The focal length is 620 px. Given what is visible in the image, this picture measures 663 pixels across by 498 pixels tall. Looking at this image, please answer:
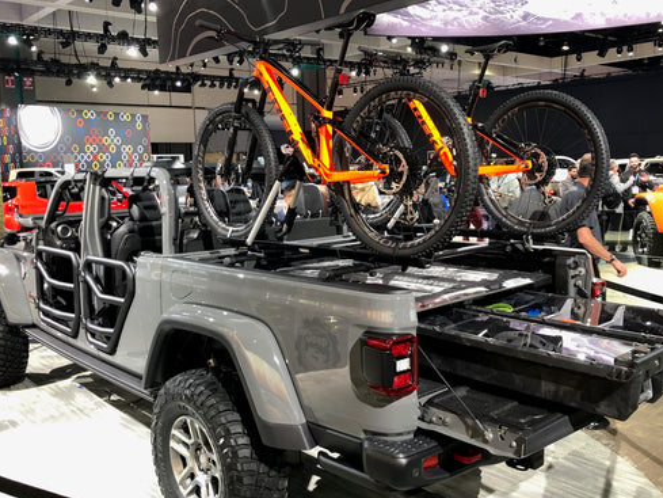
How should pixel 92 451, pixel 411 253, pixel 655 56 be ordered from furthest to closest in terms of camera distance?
pixel 655 56
pixel 92 451
pixel 411 253

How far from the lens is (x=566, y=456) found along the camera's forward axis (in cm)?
372

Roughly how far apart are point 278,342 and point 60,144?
61.4ft

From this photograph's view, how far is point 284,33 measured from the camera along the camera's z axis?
5232 millimetres

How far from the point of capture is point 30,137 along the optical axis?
18.4 m

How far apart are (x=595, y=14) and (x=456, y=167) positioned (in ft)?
17.5

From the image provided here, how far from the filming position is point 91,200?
12.8ft

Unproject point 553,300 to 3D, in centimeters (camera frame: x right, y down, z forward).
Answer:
(115, 27, 322)

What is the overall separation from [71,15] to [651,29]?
15435 mm

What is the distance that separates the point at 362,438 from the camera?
7.33 feet

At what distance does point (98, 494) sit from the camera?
10.8ft

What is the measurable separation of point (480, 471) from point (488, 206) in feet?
5.31

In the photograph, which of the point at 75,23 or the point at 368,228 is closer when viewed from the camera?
the point at 368,228

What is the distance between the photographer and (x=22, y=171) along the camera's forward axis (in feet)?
51.0

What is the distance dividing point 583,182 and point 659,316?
6.20 feet

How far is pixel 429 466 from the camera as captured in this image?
86.8 inches

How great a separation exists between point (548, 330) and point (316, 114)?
1671mm

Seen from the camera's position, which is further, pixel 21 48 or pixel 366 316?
pixel 21 48

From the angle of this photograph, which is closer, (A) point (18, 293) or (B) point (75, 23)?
(A) point (18, 293)

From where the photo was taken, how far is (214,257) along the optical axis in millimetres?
3496

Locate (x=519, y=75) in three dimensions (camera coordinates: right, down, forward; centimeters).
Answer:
(714, -658, 2339)

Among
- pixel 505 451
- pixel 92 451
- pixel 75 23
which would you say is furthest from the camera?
pixel 75 23

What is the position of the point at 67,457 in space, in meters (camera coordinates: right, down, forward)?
(-1.61, 1.27, 3.72)
